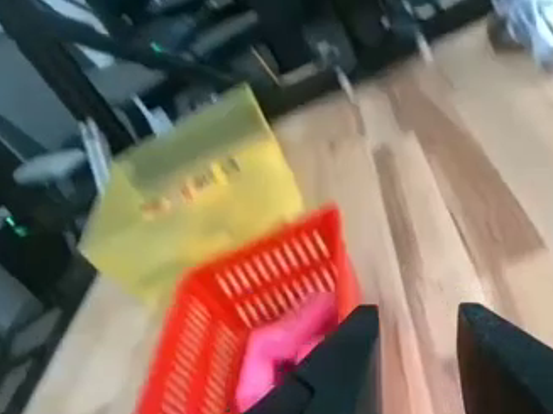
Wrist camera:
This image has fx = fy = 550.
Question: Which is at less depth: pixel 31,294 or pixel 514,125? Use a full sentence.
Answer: Of pixel 31,294 and pixel 514,125, the camera is closer to pixel 514,125.

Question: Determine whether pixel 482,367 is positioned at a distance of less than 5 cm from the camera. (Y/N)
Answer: N

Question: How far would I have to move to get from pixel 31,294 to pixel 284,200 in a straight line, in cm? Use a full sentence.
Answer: Pixel 284,200 lies at a distance from pixel 31,294 of about 300.3 cm.

